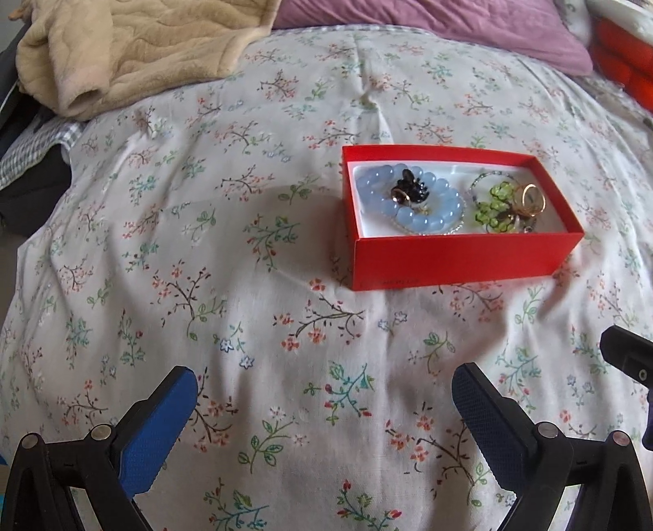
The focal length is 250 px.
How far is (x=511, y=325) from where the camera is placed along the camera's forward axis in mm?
184

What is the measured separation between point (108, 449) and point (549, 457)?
113mm

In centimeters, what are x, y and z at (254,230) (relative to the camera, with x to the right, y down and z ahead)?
(-5.8, -3.5, 23.1)

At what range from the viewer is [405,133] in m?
0.29

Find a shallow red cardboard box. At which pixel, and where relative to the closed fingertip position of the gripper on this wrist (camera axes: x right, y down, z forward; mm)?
[456,255], offset (81, -47, 42)

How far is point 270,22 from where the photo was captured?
0.45 m

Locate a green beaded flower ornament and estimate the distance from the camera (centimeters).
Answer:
[495,206], 18.8 centimeters

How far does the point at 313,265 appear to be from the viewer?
0.21 m

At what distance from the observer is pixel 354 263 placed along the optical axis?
0.18 metres

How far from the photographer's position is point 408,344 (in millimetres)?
186

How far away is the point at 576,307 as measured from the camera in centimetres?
18.0

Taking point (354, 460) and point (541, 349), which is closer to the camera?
point (354, 460)

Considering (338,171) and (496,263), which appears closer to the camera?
(496,263)

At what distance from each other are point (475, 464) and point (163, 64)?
67.5cm

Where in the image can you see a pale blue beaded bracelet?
(412, 218)

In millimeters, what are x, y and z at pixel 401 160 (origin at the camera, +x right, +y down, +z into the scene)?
(58, -89, 215)

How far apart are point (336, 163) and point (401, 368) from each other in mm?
190

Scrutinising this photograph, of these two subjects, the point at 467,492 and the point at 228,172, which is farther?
the point at 228,172

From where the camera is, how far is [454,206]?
0.632 ft

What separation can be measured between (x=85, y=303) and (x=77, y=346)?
45 millimetres
